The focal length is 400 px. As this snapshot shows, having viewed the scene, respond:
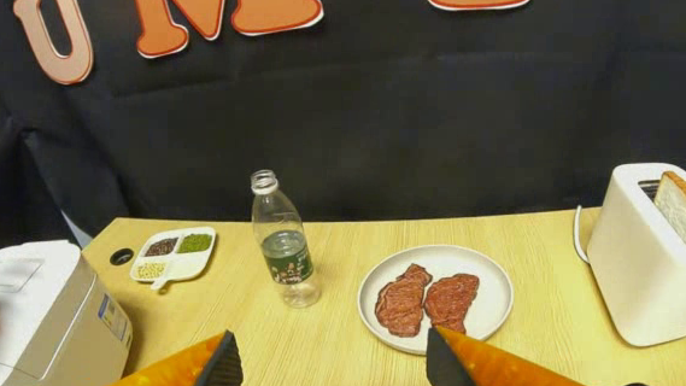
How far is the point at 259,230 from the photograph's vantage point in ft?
1.487

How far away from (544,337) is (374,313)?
216 mm

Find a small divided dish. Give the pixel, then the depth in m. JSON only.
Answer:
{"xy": [173, 255], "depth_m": 0.664}

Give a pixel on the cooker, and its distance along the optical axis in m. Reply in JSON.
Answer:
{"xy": [33, 321], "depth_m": 0.273}

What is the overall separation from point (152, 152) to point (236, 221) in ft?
0.836

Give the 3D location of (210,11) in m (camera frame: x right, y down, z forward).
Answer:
(-0.218, -0.338, 0.545)

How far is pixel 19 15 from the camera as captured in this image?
0.594 m

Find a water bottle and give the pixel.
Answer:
(283, 243)

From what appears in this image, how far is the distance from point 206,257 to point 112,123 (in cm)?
41.9

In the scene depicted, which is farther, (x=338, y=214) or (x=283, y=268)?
(x=338, y=214)

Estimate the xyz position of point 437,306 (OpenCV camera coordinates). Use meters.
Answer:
(0.118, 0.162, 0.455)

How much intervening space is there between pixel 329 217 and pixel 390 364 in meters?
0.405

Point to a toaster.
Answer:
(660, 267)

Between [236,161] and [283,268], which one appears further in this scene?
[236,161]

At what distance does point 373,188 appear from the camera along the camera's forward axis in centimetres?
70.2

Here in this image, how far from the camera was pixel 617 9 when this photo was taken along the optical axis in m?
0.417

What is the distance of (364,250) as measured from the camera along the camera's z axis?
2.035ft

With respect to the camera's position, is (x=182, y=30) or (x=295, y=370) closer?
(x=295, y=370)

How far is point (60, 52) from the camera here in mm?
647

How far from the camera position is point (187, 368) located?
11.3cm

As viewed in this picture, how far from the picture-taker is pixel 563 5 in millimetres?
442
